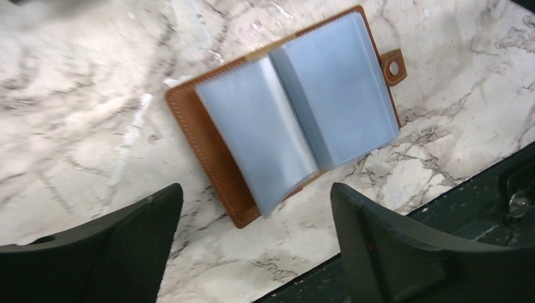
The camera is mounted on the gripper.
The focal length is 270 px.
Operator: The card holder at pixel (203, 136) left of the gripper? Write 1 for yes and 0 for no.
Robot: 1
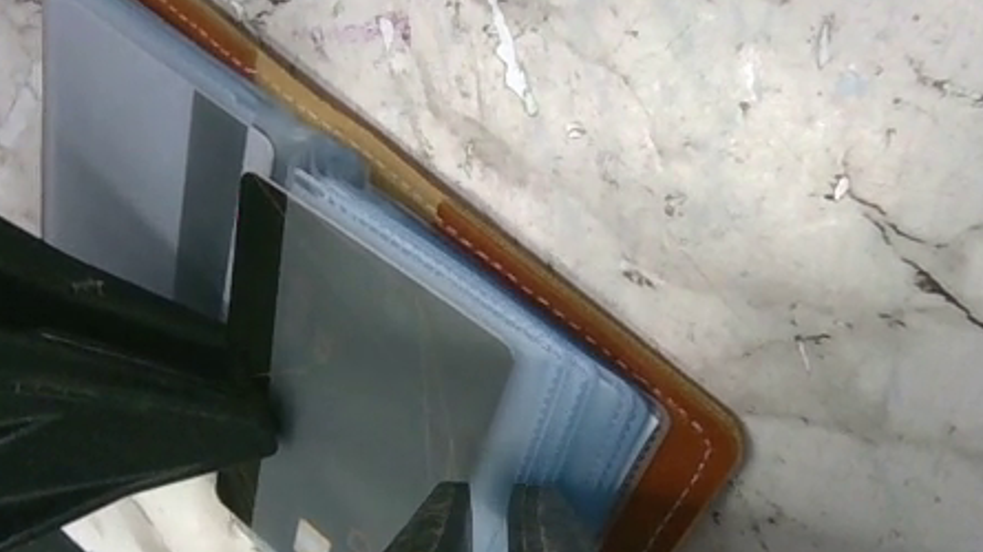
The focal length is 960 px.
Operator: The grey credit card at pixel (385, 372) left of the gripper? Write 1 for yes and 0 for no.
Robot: 1
